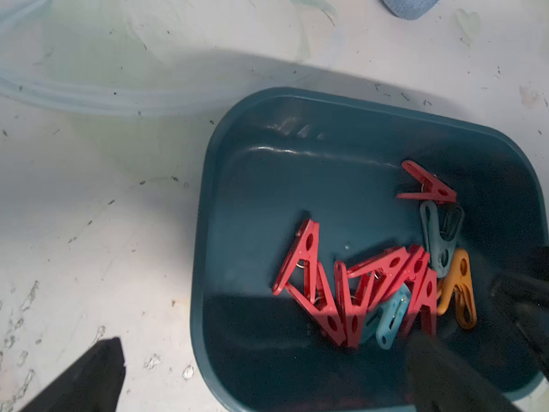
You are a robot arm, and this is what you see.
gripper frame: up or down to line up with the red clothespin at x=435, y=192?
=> down
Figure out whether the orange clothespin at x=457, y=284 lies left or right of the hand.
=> right
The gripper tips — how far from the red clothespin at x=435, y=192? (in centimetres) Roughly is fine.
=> 22 centimetres
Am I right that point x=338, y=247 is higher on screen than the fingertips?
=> yes
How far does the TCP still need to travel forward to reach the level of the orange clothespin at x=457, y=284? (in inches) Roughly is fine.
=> 5 inches
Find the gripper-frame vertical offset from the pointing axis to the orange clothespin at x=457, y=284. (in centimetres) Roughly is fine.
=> down by 11 centimetres
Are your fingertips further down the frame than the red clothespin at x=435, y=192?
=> yes
